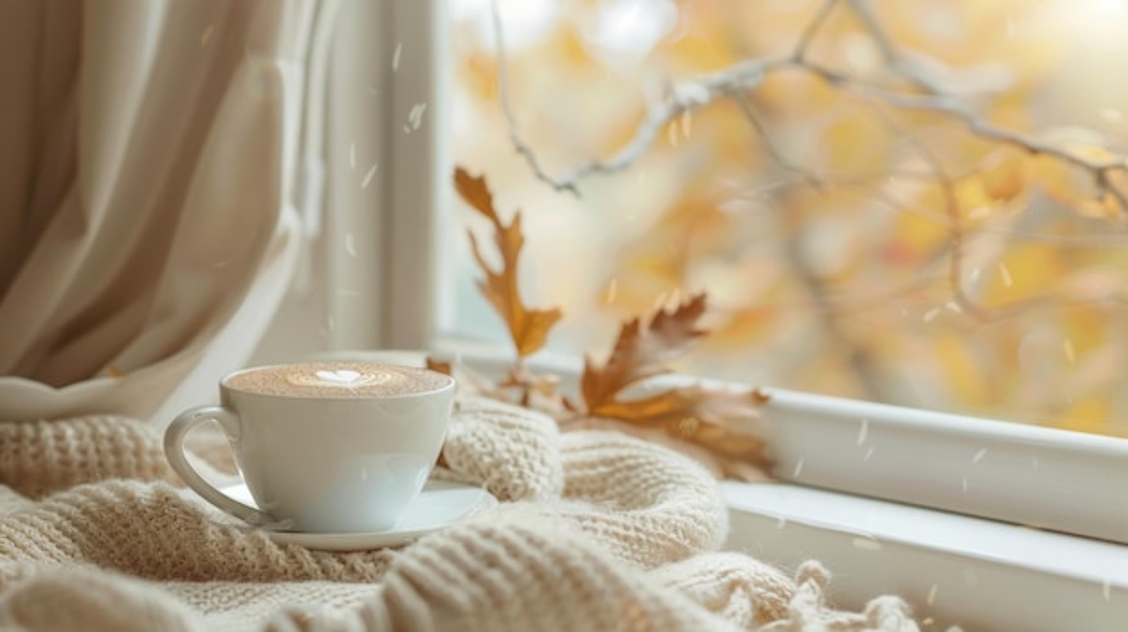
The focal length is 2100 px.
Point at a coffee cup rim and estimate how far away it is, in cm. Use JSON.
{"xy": [328, 395], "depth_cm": 86.0}
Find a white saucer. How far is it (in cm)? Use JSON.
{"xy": [409, 528], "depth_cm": 88.1}
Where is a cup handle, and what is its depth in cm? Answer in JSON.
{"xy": [191, 472], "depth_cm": 88.6}
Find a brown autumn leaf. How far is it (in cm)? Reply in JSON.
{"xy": [507, 274], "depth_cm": 107.0}
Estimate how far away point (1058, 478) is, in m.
0.957
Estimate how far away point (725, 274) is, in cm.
112.3
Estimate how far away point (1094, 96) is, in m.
0.978
